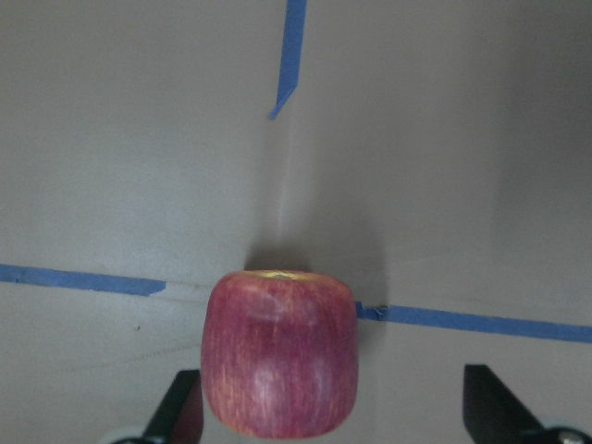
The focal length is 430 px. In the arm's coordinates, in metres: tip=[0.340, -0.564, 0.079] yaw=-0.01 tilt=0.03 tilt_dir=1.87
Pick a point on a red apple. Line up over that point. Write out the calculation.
Red apple: at (280, 339)
Where the gripper would land: (326, 355)
Error right in the image: about -0.019 m
Error up in the image: about 0.008 m
Image right, in the arm's axes = (cos(yaw), sin(yaw)) = (cos(-0.01), sin(-0.01)) = (1.000, -0.010)
Image up, in the arm's axes = (-sin(yaw), cos(yaw)) = (0.010, 1.000)
Move = error right * image right + error up * image up = -0.019 * (1.000, -0.010) + 0.008 * (0.010, 1.000) = (-0.019, 0.008) m
Target = tip + move = (0.340, -0.564) + (-0.019, 0.008) = (0.321, -0.556) m
Length of the move = sqrt((-0.019)^2 + 0.008^2) = 0.021 m
Already lined up (within 0.02 m)? 0.021 >= 0.02, so no
